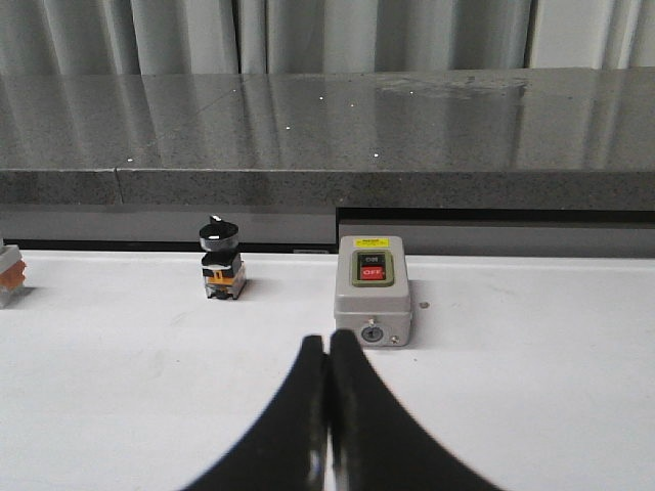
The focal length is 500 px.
Can you tell whether the grey control box is broader than 9 centimetres? Reply YES or NO.
Answer:
NO
